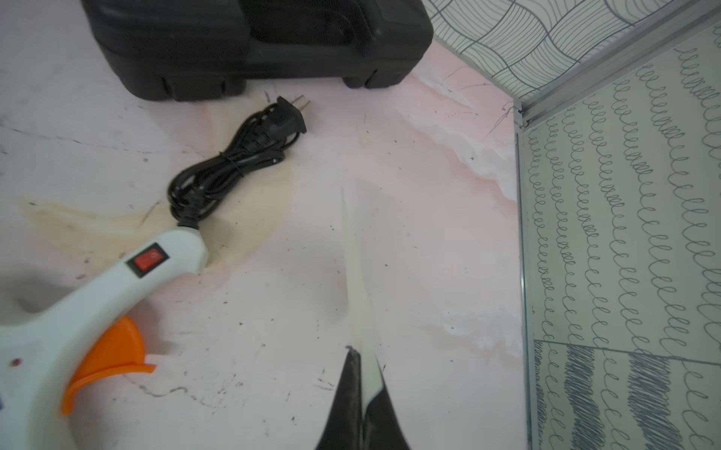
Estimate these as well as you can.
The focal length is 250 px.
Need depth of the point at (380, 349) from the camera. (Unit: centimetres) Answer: 19.6 centimetres.
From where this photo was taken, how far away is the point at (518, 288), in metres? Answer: 0.283 metres.
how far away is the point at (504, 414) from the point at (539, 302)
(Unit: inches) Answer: 6.6 inches.
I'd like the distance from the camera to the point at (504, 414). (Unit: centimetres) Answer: 23.3 centimetres.
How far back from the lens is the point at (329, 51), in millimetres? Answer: 189 millimetres.
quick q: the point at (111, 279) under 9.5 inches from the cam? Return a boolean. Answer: True
